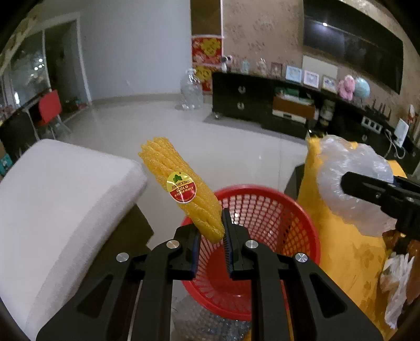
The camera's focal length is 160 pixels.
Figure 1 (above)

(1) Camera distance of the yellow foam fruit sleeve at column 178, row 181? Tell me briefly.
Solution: About 8.9cm from the camera.
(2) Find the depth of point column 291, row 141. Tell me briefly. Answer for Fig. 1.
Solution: Depth: 110.2cm.
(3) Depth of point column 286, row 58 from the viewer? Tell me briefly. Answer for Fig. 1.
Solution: Roughly 108.2cm from the viewpoint.
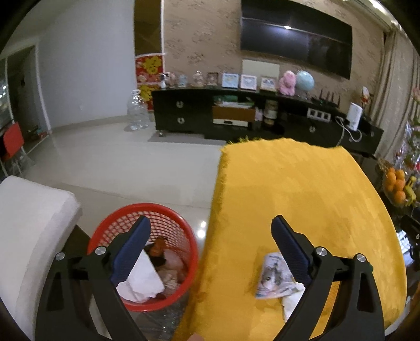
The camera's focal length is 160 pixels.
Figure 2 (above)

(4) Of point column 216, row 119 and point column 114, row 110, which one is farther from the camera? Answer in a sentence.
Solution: Point column 114, row 110 is deeper.
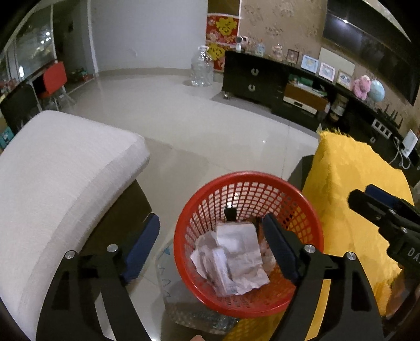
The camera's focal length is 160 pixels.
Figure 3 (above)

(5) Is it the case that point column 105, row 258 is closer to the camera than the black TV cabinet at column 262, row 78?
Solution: Yes
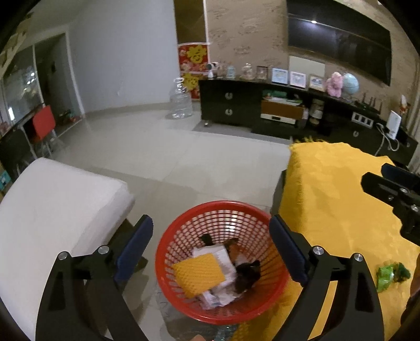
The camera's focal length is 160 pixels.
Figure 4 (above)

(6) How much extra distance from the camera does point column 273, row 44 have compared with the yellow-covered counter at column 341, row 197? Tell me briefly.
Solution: Something like 74.8cm.
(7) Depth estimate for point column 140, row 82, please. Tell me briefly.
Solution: Close to 171.1cm.
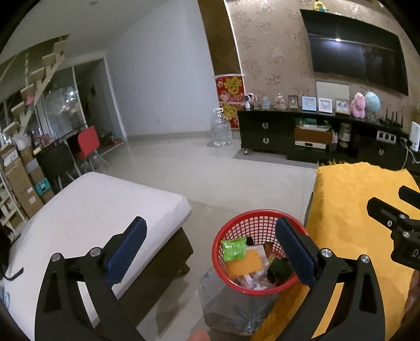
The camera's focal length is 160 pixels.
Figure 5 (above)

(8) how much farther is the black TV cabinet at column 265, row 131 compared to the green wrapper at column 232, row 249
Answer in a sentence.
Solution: The black TV cabinet at column 265, row 131 is 97.6cm farther back.
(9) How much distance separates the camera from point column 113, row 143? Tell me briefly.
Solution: 327.6cm.
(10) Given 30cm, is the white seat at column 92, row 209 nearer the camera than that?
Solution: No
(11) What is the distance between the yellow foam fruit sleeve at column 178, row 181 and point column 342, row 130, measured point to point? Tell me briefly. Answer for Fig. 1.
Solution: 134.5cm
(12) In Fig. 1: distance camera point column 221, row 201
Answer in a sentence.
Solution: I'd say 26.3cm.
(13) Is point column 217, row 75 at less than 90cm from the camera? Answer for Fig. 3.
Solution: No
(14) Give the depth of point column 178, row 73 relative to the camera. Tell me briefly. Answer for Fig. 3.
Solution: Close to 167.6cm.
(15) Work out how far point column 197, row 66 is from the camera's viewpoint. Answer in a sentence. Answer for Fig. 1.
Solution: It's roughly 142.7cm from the lens.
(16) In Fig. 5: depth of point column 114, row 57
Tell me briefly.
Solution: Estimated at 212.9cm.
